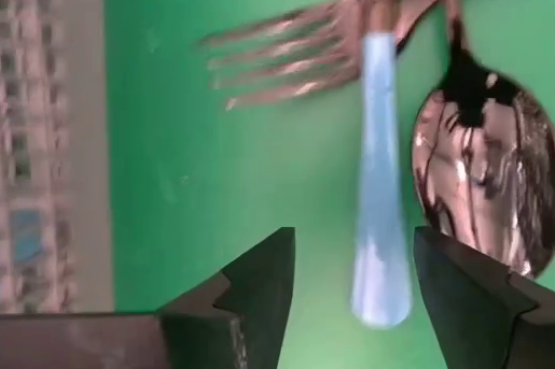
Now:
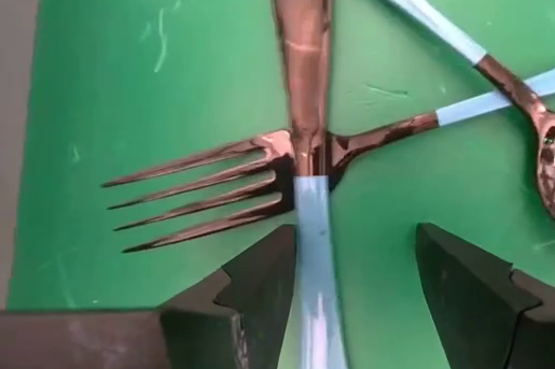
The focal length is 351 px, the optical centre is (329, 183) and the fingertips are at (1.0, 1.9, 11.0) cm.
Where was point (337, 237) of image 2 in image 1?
[403, 97]
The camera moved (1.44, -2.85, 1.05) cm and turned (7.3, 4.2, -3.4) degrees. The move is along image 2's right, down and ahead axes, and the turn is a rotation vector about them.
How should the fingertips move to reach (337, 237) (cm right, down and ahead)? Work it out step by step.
In image 1: (403, 97)
Lens distortion: small
Corrected for the turn = (403, 97) rotated by (-7.3, -4.2, 3.4) degrees = (379, 148)
Disparity in y = 148 - 237 = -89 px
Pixels from centre = 148 - 183 = -35 px
Depth = (focal length × move down - pixels from centre × move ahead) / disparity = (351 × (-2.85) - (-35) × 1.05) / (-89) = (-1000.35 - (-36.75)) / (-89) = -963.6 / (-89) = 10.8 cm
Right of the camera = (x - centre x) × depth / focal length = (337 - 329) × 10.8 / 351 = 0.2 cm
Down from the camera = (y - centre y) × depth / focal length = (237 - 183) × 10.8 / 351 = 1.7 cm
Offset = (right, down, depth) - fingertips = (0.2, 1.7, 10.8) - (1.0, 1.9, 11.0) = (-0.8, -0.2, -0.2) cm
Is that point where the fingertips would close? yes
